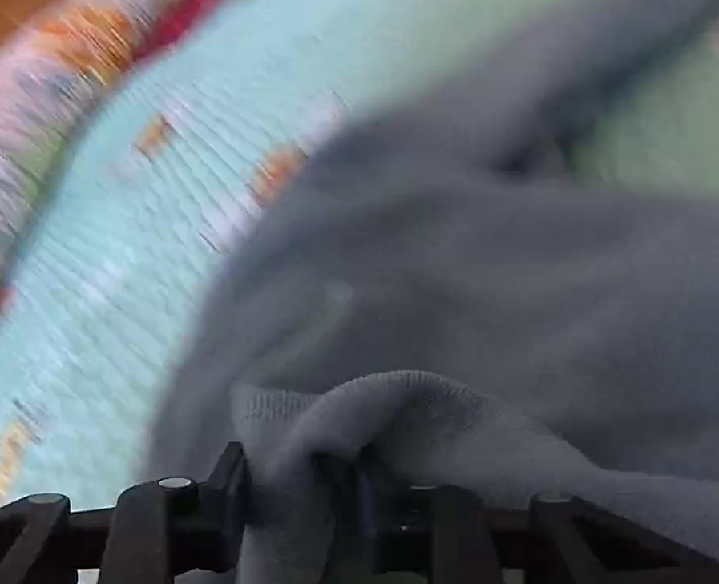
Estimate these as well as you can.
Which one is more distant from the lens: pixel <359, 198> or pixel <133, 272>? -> I'd go with pixel <133, 272>.
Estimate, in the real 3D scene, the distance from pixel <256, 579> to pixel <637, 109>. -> Estimated: 24.4 cm.
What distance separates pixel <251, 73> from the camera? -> Approximately 65.1 cm.
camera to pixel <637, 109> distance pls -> 24.4 cm from the camera.
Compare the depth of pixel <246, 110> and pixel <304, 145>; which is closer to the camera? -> Pixel <304, 145>, I think.
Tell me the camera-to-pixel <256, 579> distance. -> 12.2 cm or so.
